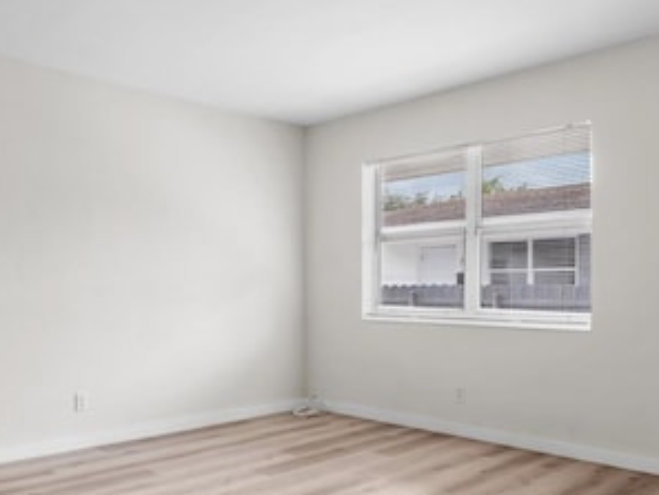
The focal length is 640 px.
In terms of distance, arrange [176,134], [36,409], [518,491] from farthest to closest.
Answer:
[176,134]
[36,409]
[518,491]

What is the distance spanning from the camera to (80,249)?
4.58 meters

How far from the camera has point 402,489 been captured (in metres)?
3.53

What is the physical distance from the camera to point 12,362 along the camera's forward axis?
13.7 ft

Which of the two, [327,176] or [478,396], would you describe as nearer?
[478,396]

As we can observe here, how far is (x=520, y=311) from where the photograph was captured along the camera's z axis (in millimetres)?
4735

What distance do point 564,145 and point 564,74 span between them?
466 mm

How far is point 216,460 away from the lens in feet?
13.6

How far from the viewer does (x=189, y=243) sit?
5231 millimetres

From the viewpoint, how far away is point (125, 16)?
3698mm

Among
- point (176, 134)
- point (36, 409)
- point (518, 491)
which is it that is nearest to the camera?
point (518, 491)

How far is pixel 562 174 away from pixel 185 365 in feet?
10.5

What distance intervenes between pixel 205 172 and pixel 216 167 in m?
0.12

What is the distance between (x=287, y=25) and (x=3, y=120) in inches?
78.7

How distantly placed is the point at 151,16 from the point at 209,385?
2.91m

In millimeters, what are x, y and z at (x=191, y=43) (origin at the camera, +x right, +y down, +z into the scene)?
(-856, -1257, 4073)

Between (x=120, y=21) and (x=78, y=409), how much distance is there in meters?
2.61

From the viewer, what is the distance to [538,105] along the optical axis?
14.8ft

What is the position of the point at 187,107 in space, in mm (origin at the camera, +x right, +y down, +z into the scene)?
(-1156, -1123, 5296)

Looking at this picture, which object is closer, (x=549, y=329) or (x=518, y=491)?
(x=518, y=491)

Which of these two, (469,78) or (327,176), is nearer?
(469,78)

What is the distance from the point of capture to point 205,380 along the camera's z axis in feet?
17.2

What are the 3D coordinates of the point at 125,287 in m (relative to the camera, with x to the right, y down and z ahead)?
(-1.54, 0.31, 4.80)
